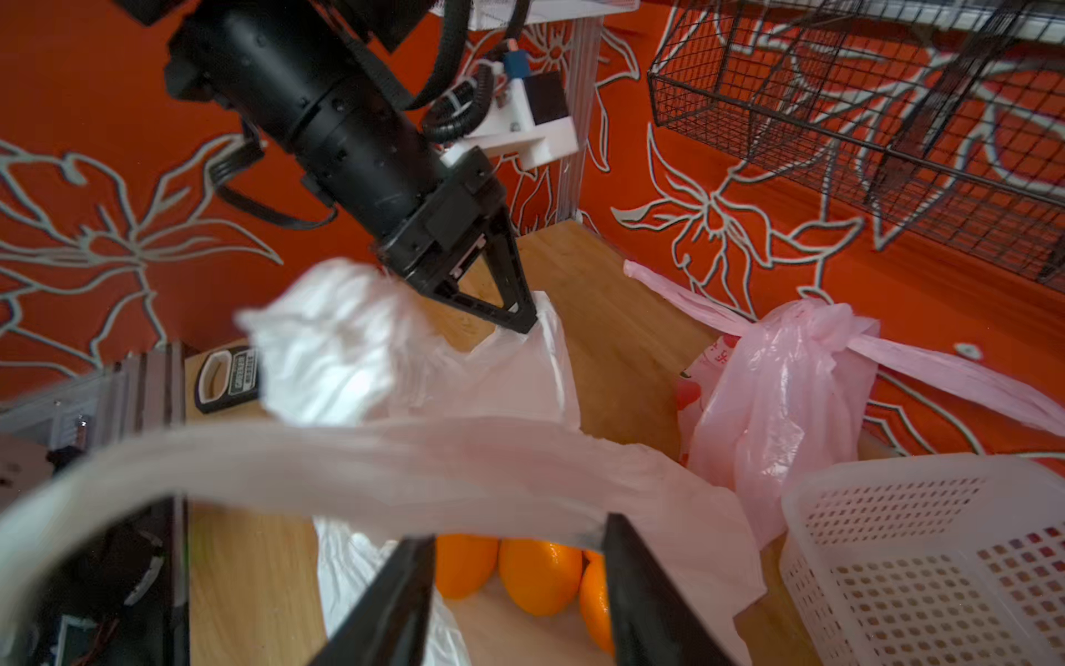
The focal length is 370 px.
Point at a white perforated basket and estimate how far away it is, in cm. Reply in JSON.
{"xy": [922, 560], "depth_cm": 37.0}
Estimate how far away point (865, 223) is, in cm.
42.7
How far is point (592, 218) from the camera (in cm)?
81.0
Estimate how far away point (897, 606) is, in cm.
35.0
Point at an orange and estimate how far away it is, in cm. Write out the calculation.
Position in the image: (549, 576)
Opposite edges: (500, 573), (580, 583)
Size in the image = sqrt((580 - 500)^2 + (583 - 573)^2) = 81 px
Real size ≈ 7.1 cm
Distance = focal length * real size / size in the image = 370 * 7.1 / 81 = 32.4 cm
